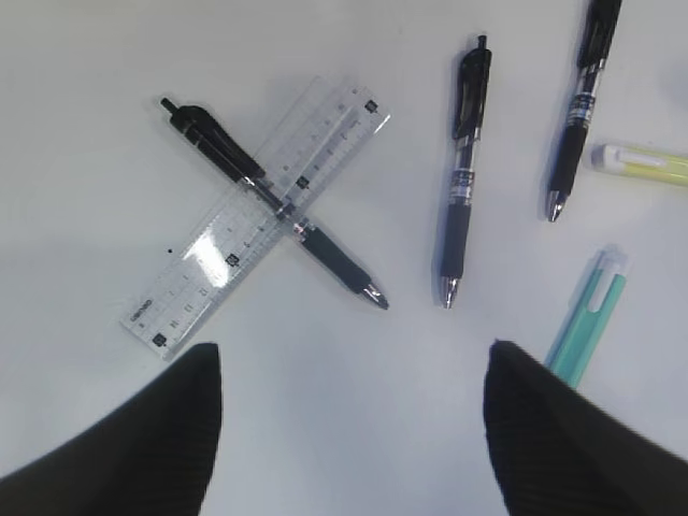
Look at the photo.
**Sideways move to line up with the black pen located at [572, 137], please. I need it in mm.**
121 to the right

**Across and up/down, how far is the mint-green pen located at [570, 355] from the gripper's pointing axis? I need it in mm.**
116 to the right, 85 down

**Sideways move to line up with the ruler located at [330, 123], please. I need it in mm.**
11 to the left

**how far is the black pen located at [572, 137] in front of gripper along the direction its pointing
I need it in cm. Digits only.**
19.2

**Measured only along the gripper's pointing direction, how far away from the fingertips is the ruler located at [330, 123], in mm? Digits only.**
172

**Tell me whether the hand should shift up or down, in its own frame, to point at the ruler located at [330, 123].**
up

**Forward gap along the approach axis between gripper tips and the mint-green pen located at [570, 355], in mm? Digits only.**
141

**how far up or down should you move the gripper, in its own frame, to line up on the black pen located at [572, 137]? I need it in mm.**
21 up

